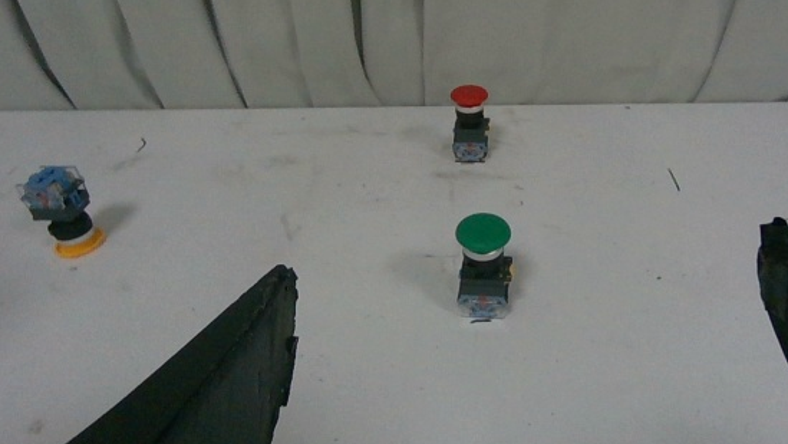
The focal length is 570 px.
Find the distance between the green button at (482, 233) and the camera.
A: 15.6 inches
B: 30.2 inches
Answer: A
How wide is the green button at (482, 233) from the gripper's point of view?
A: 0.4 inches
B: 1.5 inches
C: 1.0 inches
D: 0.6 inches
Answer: B
